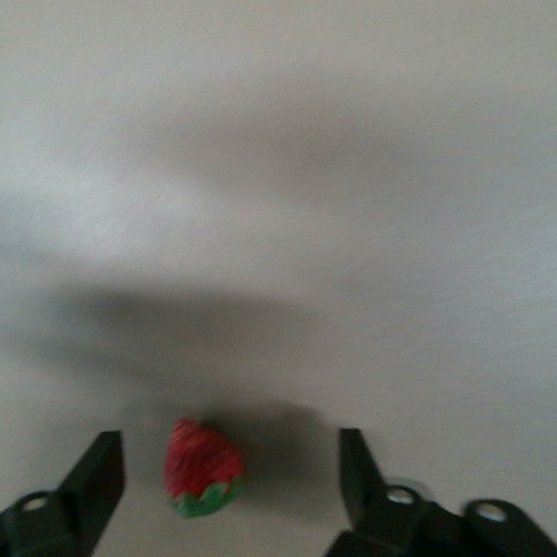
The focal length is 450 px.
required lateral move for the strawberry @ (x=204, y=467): Left
